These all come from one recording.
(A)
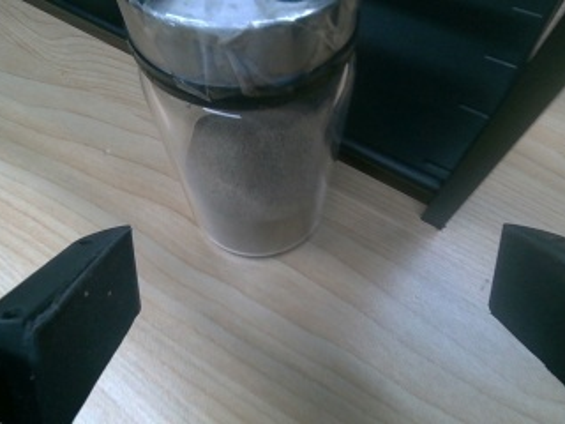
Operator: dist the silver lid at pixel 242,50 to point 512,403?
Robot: 147 millimetres
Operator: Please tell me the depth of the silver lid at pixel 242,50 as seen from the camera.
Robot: 72 millimetres
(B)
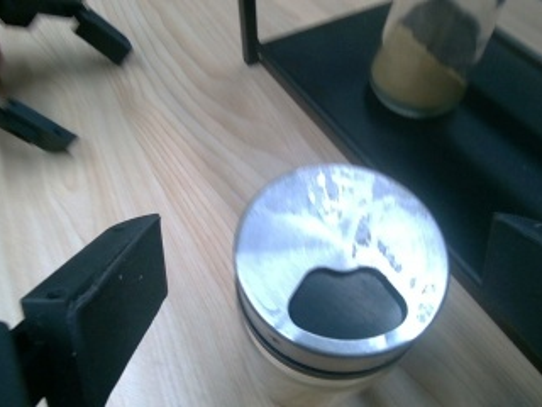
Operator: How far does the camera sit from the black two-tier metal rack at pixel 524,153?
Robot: 242 millimetres
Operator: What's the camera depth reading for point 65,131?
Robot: 245 millimetres
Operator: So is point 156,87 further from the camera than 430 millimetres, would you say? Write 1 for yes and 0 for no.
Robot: 0
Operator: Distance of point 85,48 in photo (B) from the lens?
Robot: 317 millimetres
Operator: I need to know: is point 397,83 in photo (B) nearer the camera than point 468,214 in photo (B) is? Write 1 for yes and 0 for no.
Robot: 0
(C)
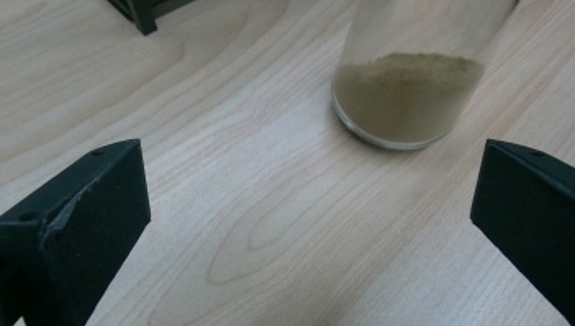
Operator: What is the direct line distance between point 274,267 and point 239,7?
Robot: 233 millimetres
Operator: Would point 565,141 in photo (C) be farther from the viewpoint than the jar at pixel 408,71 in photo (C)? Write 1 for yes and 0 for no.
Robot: 1
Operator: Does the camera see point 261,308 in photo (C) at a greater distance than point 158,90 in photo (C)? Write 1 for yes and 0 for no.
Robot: 0
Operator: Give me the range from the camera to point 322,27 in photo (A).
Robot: 75 millimetres
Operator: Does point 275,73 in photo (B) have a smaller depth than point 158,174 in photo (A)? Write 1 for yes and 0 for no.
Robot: 0
